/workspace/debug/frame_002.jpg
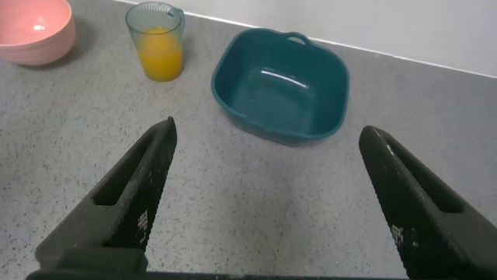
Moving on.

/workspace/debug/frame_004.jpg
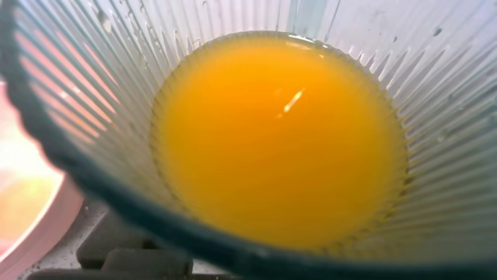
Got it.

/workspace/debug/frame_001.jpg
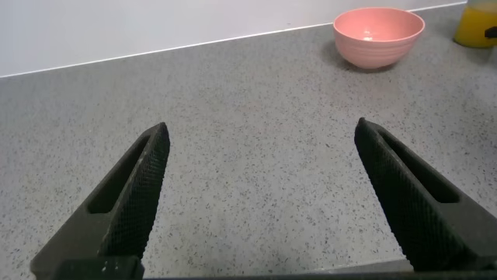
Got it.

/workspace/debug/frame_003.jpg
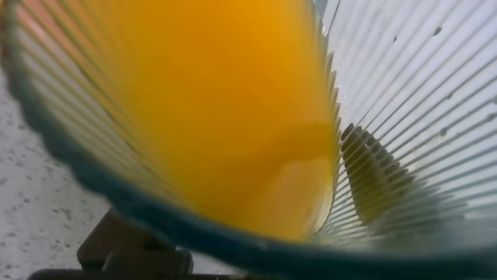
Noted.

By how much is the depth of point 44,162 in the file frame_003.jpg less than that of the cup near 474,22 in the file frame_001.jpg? 32.3 centimeters.
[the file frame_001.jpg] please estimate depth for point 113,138 About 41.3 centimeters.
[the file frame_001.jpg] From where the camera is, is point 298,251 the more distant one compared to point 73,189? No.
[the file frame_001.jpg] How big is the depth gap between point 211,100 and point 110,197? About 37.2 centimeters.
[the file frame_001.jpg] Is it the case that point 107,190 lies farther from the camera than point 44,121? No.
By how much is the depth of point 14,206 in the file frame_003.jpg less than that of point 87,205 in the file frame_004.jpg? 8.7 centimeters.
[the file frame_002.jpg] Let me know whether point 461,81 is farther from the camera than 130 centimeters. No.
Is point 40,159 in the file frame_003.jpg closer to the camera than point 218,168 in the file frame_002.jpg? Yes.
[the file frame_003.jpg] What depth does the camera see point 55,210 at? About 14.3 centimeters.
